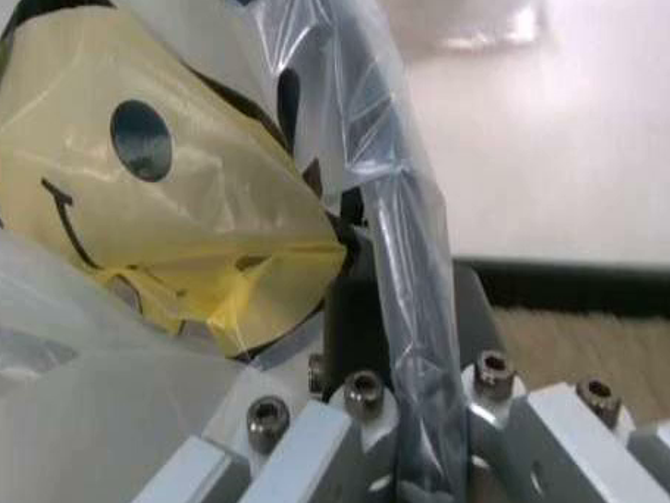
Prompt: Depth order question: does the surface at (517, 315) come after the surface at (523, 153) going away from the camera?
Response: Yes

Prompt: What depth does the camera see the surface at (616, 111) at? Report lengths in centimetres. Round it. Digits only.
Response: 38

Prompt: Camera-to-surface at (545, 0) range? Report lengths in centimetres. Round it. Digits only.
Response: 36

Prompt: Is the surface at (448, 49) more distant from the camera than 80 centimetres?
Response: No

Prompt: From this vantage point, how far off is the surface at (459, 224)? Report lengths in centimetres. Round it. Digits only.
Response: 49

